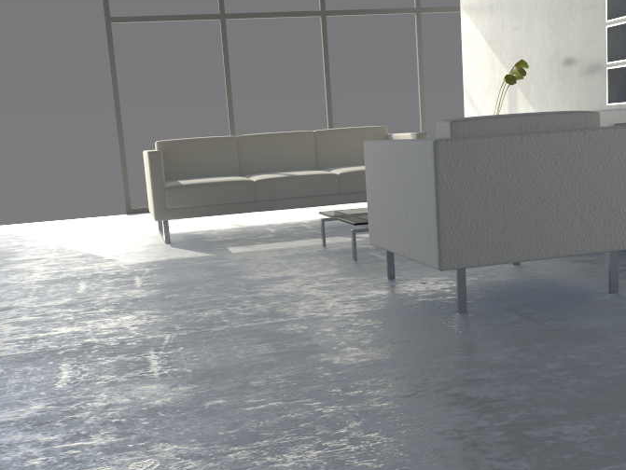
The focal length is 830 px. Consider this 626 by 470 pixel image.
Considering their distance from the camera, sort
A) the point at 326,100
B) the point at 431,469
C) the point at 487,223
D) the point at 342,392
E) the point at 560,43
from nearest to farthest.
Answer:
the point at 431,469, the point at 342,392, the point at 487,223, the point at 560,43, the point at 326,100

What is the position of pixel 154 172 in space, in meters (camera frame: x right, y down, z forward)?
(-1.00, -0.39, 5.27)

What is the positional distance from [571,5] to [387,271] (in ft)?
9.63

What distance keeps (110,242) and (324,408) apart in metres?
3.94

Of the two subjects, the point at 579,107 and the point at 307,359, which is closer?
the point at 307,359

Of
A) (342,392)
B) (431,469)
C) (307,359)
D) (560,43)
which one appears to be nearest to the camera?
(431,469)

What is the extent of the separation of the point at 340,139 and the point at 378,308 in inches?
130

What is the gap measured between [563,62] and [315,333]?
375 cm

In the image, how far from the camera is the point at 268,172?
590 cm

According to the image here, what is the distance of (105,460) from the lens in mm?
1719

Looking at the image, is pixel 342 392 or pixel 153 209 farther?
pixel 153 209

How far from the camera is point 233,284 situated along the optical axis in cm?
368

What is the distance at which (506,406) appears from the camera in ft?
6.11

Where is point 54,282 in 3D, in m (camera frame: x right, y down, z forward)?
(-1.27, 0.23, 4.11)

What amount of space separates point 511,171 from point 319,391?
115 centimetres

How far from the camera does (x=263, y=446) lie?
1.73 m

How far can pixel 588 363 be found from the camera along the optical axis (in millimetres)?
2141

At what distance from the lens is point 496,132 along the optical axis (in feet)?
9.30

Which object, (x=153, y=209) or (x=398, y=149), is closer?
(x=398, y=149)

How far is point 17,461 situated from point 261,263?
2540 mm

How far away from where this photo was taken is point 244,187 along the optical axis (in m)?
5.40

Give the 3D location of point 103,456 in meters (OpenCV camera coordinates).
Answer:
(-0.44, 0.47, 1.74)

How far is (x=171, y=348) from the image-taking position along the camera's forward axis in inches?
103
